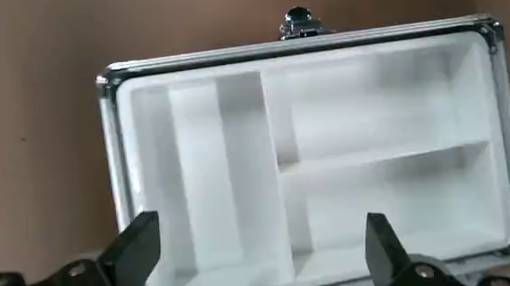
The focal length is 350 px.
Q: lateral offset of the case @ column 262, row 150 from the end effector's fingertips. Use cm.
0.7 cm left
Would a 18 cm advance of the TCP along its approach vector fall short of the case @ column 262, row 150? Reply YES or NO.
NO
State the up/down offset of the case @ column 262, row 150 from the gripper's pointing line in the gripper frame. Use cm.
0.9 cm up
